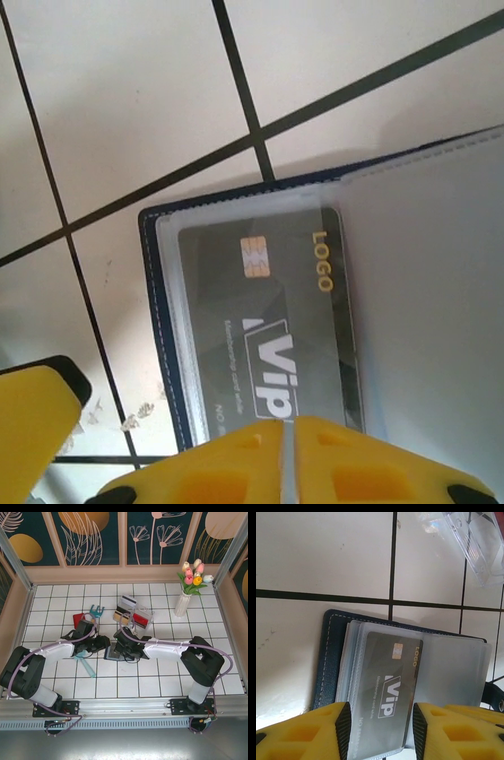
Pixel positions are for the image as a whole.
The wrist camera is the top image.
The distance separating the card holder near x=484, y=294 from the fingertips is 51 millimeters.
